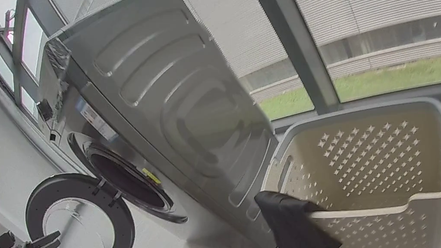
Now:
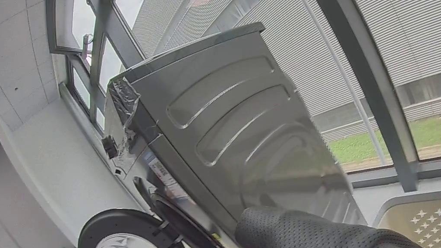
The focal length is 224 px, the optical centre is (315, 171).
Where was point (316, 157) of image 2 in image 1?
[231, 95]
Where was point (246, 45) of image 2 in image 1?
[164, 0]
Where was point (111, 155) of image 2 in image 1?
[47, 117]
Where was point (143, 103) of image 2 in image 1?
[73, 57]
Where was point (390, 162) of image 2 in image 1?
[312, 106]
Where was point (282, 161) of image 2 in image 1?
[199, 101]
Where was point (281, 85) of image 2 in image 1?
[196, 34]
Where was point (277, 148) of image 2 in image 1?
[194, 89]
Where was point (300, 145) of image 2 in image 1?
[216, 87]
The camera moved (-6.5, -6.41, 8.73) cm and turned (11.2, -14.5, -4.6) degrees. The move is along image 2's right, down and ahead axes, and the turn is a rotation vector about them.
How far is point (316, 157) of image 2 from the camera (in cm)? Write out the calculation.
In image 1: (231, 95)
Lens distortion: too large to triangulate
Depth by eye ≈ 61.1 cm
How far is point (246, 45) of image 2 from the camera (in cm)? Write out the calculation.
In image 1: (164, 0)
Lens distortion: too large to triangulate
Depth by eye ≈ 46.7 cm
